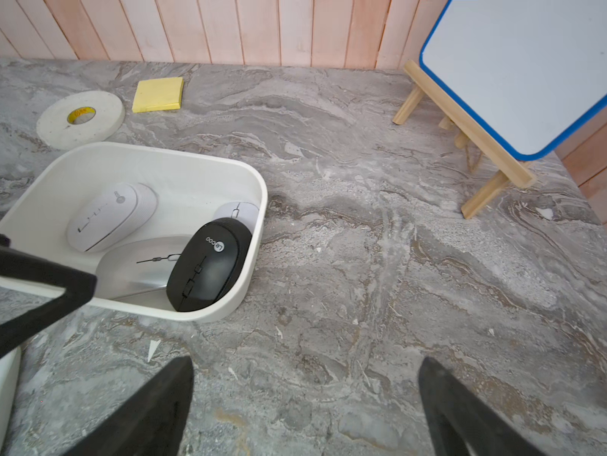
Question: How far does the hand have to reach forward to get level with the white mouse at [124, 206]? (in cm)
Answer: It's 22.8 centimeters.

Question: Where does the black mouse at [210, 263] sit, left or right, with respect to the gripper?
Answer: Confirmed: left.

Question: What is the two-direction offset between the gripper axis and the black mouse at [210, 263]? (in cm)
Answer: You'd move 9.2 centimeters to the left and 5.1 centimeters down.

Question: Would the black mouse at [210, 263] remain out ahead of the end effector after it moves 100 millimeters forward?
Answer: yes

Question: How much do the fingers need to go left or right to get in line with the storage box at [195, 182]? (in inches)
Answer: Roughly 5.6 inches to the left.

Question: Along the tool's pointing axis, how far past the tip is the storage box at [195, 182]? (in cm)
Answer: Still 24.8 centimeters.

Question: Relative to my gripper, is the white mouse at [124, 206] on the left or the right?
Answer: Going by the photo, left.

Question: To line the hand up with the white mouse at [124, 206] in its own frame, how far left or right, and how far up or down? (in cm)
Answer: To center the white mouse at [124, 206] on the tool axis, the gripper moves 22.7 centimeters to the left and 3.5 centimeters down.

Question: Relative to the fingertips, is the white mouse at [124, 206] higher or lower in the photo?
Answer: In the photo, the white mouse at [124, 206] appears higher than the fingertips.

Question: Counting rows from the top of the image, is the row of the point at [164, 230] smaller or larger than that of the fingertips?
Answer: The row number is smaller for the point at [164, 230].

